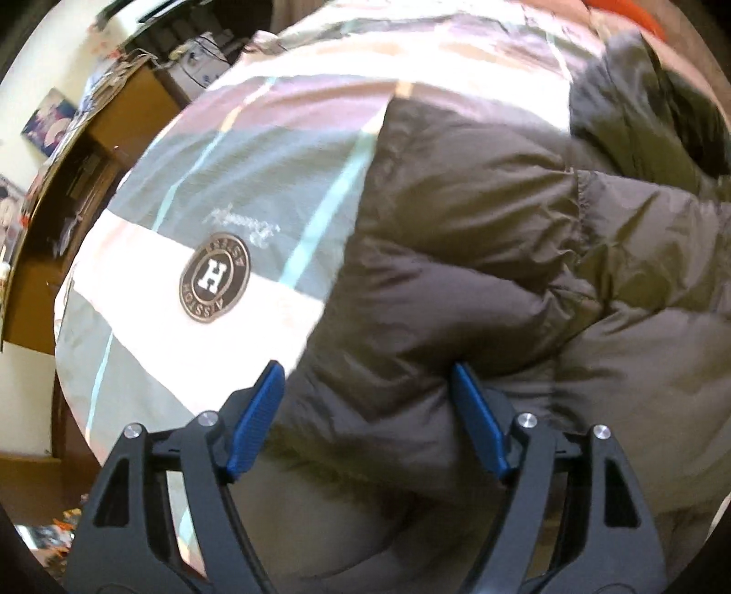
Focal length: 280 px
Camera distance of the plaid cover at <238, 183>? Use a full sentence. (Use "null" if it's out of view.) The z-distance from the camera to the plaid cover at <238, 183> is 0.238 m.
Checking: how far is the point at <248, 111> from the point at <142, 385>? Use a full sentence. Measured point to point, the point at <248, 111> and the point at <142, 385> are 0.332 m apart.
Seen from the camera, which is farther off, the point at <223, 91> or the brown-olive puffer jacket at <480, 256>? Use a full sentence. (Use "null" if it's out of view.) Out of the point at <223, 91> and the brown-olive puffer jacket at <480, 256>, the one further from the camera is the point at <223, 91>.
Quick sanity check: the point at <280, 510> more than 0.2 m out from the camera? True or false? False
